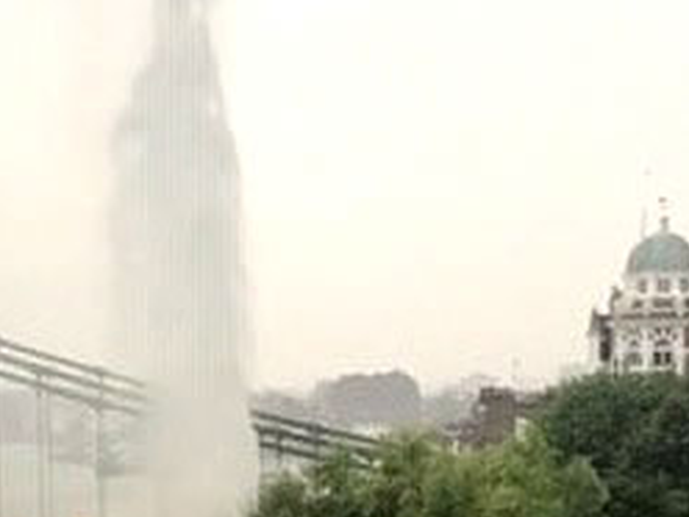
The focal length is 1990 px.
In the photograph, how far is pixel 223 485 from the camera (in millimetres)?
27240

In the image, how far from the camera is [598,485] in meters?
33.5

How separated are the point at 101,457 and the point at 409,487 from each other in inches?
916

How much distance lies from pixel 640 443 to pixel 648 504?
28.8m

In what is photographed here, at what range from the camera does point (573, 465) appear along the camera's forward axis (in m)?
33.8

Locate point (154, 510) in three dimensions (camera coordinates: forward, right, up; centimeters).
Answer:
(2680, -256, -339)

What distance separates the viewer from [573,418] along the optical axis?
67328 mm

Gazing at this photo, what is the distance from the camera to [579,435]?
6664 cm

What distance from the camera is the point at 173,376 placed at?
25496 millimetres

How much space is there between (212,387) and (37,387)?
30.0 meters

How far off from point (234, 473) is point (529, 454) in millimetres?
5911

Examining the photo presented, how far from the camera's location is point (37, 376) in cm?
5643

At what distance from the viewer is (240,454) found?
27.0 m

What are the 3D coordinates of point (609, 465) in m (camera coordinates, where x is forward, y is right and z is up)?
(63.82, 8.50, -6.63)

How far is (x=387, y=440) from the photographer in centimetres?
3083

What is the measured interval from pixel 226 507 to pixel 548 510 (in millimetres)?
4738

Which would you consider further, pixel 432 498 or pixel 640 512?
pixel 640 512

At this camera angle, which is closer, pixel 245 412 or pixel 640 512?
pixel 245 412

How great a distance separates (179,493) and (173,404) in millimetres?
1561

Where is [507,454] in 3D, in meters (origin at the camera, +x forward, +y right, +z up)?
(29.89, 2.44, -2.94)

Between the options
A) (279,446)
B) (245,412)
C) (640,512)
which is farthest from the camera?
(279,446)

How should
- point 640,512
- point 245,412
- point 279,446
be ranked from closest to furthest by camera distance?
point 245,412
point 640,512
point 279,446
